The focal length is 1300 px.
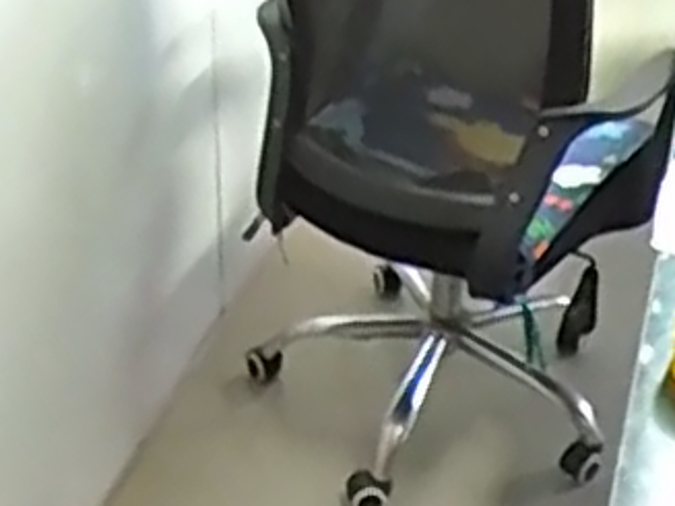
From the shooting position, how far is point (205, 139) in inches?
83.46

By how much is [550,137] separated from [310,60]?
0.399m

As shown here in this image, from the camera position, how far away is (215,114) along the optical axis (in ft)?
6.959

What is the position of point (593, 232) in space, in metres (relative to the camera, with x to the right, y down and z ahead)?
(0.367, -0.030, 1.868)

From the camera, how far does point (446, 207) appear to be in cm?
176.5

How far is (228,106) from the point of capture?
213.9 cm

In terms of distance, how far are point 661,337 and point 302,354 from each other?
1.212m

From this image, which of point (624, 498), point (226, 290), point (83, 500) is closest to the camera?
point (624, 498)

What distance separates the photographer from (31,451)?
1495mm

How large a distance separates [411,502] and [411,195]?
55.3 centimetres

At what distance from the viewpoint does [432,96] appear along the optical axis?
6.922ft

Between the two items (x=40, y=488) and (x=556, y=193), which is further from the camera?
(x=556, y=193)

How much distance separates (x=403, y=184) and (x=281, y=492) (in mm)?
603

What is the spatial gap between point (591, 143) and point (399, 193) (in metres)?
0.305

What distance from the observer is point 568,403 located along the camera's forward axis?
2063mm

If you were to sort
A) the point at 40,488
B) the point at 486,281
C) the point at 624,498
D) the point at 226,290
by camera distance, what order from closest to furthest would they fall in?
1. the point at 624,498
2. the point at 40,488
3. the point at 486,281
4. the point at 226,290

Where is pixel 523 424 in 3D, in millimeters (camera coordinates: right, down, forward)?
(302, 278, 2135)

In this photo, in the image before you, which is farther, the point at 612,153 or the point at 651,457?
the point at 612,153

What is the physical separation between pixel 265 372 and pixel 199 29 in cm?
63.0

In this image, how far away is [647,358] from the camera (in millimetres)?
1024

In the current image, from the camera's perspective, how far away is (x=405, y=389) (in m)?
2.085

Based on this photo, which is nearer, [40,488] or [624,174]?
[40,488]

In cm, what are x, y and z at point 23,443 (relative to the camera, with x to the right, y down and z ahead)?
(-36.3, 22.0, 150.7)
